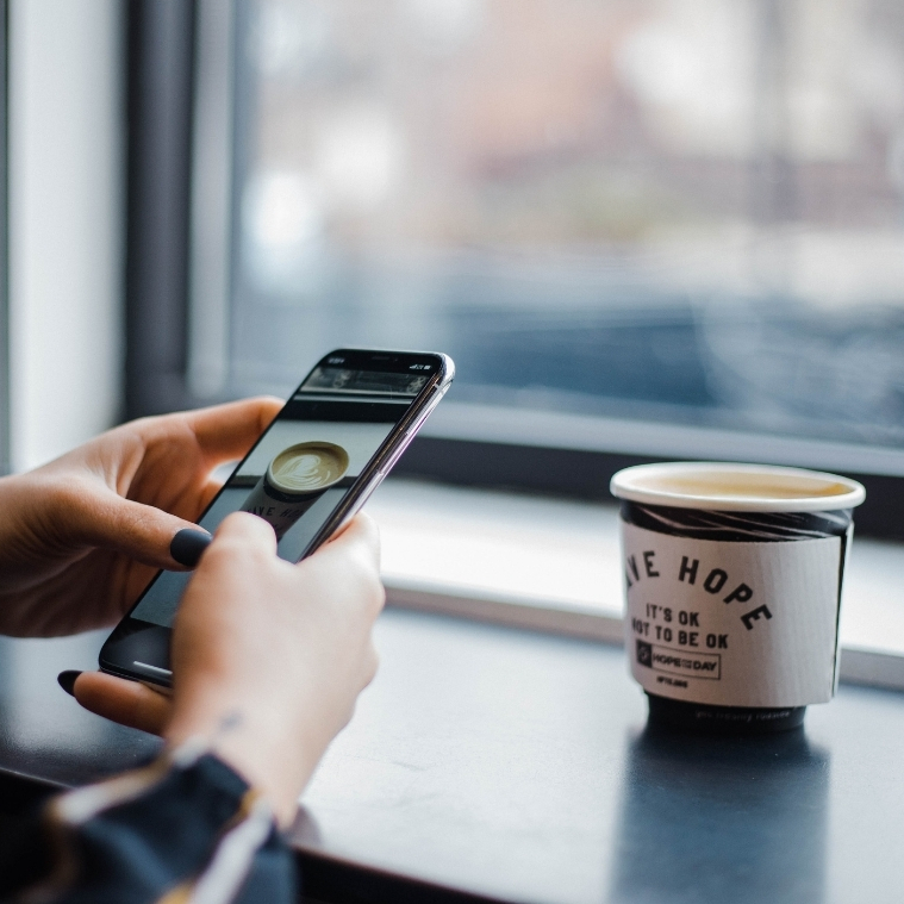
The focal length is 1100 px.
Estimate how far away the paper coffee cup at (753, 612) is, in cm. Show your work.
Edge pixels: (738, 463), (738, 731)
Actual size: about 12.8 cm
Size in the image = 731 - 463 = 268 px
Distance = focal length * actual size / size in the image = 1100 * 12.8 / 268 = 52.5 cm
